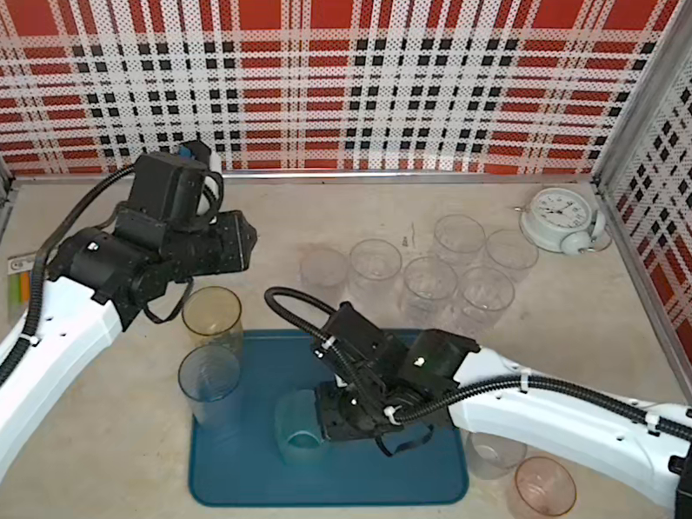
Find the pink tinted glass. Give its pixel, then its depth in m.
(541, 490), 0.855 m
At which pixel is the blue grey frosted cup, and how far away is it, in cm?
(224, 409), 88.9 cm
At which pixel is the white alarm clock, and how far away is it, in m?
(561, 219), 1.108 m
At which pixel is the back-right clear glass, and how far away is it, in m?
(508, 249), 1.130 m
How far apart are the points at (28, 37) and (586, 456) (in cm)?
98.4
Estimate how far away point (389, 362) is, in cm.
63.0
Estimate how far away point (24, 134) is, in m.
1.189
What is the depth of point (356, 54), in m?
1.078
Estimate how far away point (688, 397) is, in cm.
99.2
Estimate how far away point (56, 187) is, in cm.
126.5
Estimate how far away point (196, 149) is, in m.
0.690
